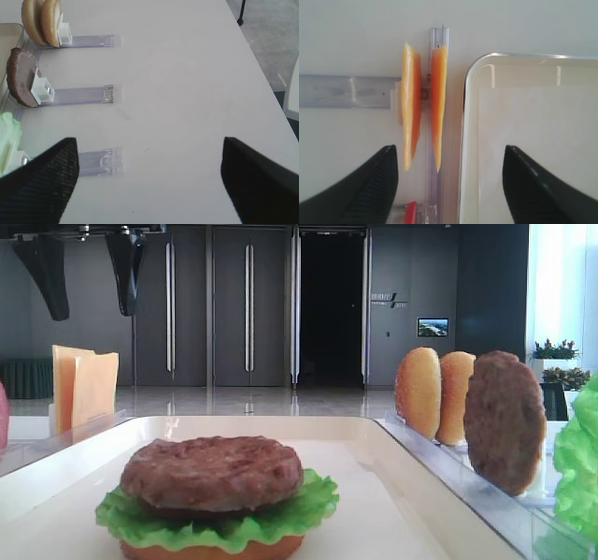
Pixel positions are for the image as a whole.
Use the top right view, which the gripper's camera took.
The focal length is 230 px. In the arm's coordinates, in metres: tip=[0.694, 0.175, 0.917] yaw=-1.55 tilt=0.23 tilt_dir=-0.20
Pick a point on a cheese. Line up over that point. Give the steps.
Cheese: pixel (411, 105)
Spot straight below the gripper: (446, 132)
Gap right in the picture ≈ -0.025 m
Gap up in the picture ≈ 0.021 m
Picture right, in the arm's axes = (cos(yaw), sin(yaw)) = (cos(-1.55), sin(-1.55)) = (0.021, -1.000)
Picture up, in the arm's axes = (-sin(yaw), cos(yaw)) = (1.000, 0.021)
Move = gap right * picture right + gap up * picture up = -0.025 * (0.021, -1.000) + 0.021 * (1.000, 0.021) = (0.020, 0.025) m
Target = tip + move = (0.694, 0.175) + (0.020, 0.025) = (0.714, 0.200) m
Length of the move = sqrt(0.020^2 + 0.025^2) = 0.032 m
Already lined up (within 0.02 m)? 0.032 >= 0.02, so no
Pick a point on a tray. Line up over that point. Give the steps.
Tray: pixel (523, 58)
Spot straight below the gripper: (446, 132)
Gap right in the picture ≈ 0.081 m
Gap up in the picture ≈ 0.054 m
Picture right, in the arm's axes = (cos(yaw), sin(yaw)) = (cos(-1.55), sin(-1.55)) = (0.021, -1.000)
Picture up, in the arm's axes = (-sin(yaw), cos(yaw)) = (1.000, 0.021)
Move = gap right * picture right + gap up * picture up = 0.081 * (0.021, -1.000) + 0.054 * (1.000, 0.021) = (0.056, -0.080) m
Target = tip + move = (0.694, 0.175) + (0.056, -0.080) = (0.750, 0.095) m
Length of the move = sqrt(0.056^2 + (-0.080)^2) = 0.098 m
Already lined up (within 0.02 m)? 0.098 >= 0.02, so no
